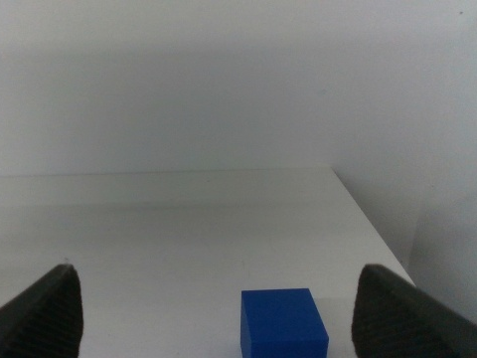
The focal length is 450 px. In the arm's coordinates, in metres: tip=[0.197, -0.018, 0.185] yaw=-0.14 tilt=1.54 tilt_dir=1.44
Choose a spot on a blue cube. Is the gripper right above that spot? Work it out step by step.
Blue cube: pixel (282, 320)
Going straight down, the gripper lands: below the image
Offset right in the image ~ 0.050 m
Offset up in the image ~ 0.154 m
Image right, in the arm's axes = (cos(yaw), sin(yaw)) = (cos(-0.14), sin(-0.14)) = (0.990, -0.140)
Image up, in the arm's axes = (-sin(yaw), cos(yaw)) = (0.140, 0.990)
Move = offset right * image right + offset up * image up = 0.050 * (0.990, -0.140) + 0.154 * (0.140, 0.990) = (0.071, 0.145) m
Target = tip + move = (0.197, -0.018) + (0.071, 0.145) = (0.268, 0.127) m
Length of the move = sqrt(0.071**2 + 0.145**2) = 0.161 m
Lined up (within 0.02 m)? 0.161 >= 0.02, so no
